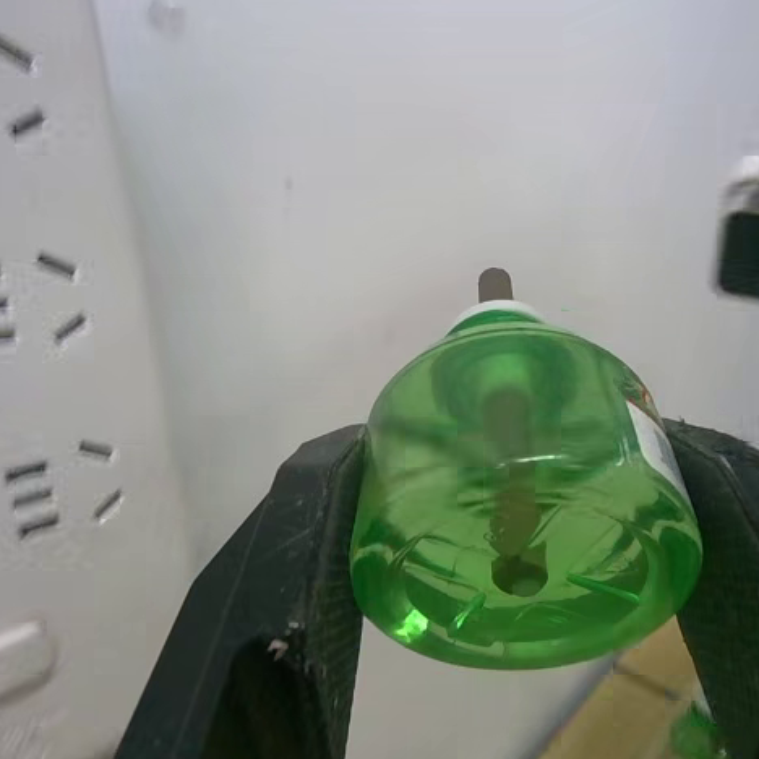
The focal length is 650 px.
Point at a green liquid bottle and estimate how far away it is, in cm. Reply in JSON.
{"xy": [527, 534], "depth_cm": 7.5}
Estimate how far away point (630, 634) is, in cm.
7.9
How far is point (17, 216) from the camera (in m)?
0.128
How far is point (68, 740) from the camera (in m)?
0.146
